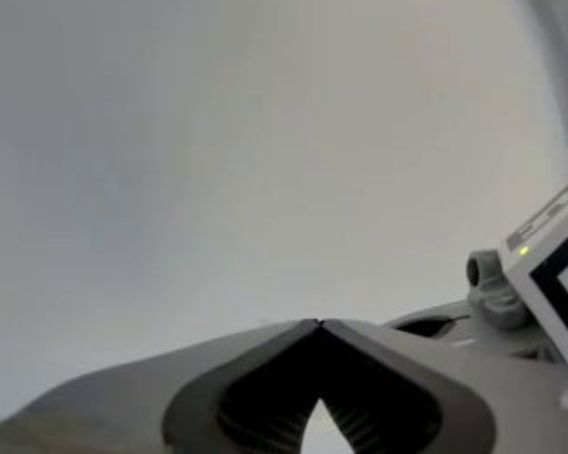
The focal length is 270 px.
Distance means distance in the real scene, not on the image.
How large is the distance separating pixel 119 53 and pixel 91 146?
0.116 metres

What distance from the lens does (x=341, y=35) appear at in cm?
37.5

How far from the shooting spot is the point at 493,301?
4.59 inches

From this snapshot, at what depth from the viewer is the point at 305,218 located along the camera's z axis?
376 millimetres

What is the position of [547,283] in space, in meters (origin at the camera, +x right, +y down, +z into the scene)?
(0.102, 0.027, 0.080)

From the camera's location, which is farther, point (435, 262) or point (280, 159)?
point (435, 262)

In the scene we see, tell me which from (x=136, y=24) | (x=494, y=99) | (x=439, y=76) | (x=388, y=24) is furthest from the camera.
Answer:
(x=494, y=99)

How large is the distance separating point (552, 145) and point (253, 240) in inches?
56.01

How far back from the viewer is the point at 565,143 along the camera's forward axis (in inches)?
39.44

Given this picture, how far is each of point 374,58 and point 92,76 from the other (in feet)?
1.426

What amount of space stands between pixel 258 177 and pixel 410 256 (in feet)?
1.033

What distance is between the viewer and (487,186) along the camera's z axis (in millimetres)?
583

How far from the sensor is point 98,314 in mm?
280

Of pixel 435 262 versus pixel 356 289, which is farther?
pixel 435 262

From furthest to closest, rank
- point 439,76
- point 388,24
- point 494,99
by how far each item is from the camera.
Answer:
1. point 494,99
2. point 439,76
3. point 388,24

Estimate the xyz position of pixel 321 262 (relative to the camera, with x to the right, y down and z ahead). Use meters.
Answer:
(0.054, 0.051, 0.393)

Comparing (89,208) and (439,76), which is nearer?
(89,208)

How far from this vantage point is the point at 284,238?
36.6cm

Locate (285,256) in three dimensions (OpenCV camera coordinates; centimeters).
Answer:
(0.2, 4.0, 36.9)

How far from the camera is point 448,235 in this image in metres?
0.516

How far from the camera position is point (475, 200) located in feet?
1.831

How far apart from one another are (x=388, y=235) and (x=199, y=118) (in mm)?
345

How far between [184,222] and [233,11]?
0.961 ft
